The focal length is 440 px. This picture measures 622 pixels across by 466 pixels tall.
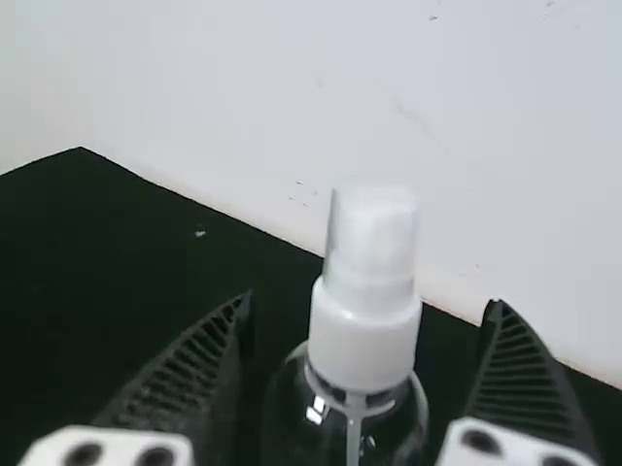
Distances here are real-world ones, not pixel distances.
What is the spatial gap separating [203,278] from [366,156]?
12.5cm

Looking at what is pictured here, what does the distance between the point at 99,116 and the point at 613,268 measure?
1.279ft

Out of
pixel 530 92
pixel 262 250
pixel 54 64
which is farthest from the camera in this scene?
pixel 54 64

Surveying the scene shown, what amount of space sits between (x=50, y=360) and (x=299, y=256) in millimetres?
148

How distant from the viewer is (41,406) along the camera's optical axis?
19.6cm

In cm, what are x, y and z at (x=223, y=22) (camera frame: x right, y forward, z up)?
(-5.2, 28.0, 13.0)

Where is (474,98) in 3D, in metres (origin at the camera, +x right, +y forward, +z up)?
(0.088, 0.229, 0.067)

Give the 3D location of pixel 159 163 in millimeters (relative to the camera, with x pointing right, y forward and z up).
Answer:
(-121, 369, 54)

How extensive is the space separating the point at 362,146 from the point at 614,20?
13.4cm

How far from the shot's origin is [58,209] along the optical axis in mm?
315

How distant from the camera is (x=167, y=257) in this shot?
0.279 m

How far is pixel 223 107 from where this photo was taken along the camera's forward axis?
31.3cm

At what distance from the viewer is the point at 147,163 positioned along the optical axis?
377 mm

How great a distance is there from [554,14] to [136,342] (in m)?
0.253

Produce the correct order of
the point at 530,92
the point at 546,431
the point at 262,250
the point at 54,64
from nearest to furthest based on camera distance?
the point at 546,431 < the point at 530,92 < the point at 262,250 < the point at 54,64

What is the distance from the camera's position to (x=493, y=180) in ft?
0.789

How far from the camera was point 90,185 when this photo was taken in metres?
0.341

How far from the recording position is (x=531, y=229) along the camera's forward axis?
0.785ft

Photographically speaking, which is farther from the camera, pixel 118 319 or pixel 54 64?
pixel 54 64

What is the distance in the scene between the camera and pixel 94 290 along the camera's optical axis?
0.834 ft

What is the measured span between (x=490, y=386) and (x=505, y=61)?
0.589ft

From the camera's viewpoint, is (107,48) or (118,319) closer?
(118,319)
